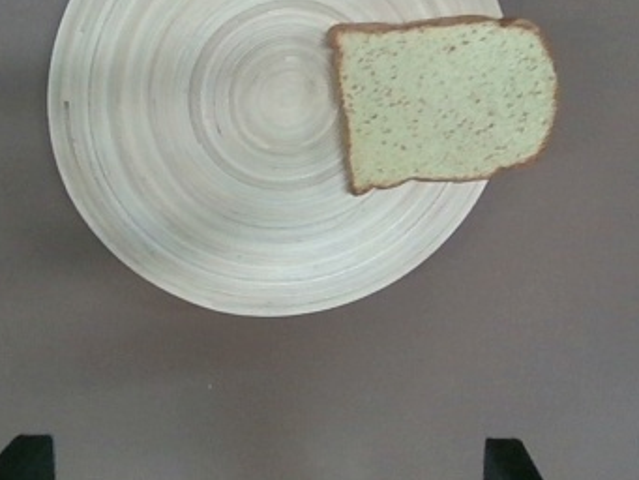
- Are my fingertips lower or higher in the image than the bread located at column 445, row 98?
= Lower.
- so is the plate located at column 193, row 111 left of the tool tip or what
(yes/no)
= Yes.
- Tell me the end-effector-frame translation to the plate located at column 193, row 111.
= Left: 7.3 centimetres, up: 7.7 centimetres and forward: 32.3 centimetres.
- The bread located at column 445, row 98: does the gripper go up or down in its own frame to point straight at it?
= Up.
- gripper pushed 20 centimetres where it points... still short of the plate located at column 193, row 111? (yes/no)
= Yes.
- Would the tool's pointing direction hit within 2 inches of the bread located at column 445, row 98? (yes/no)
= No.
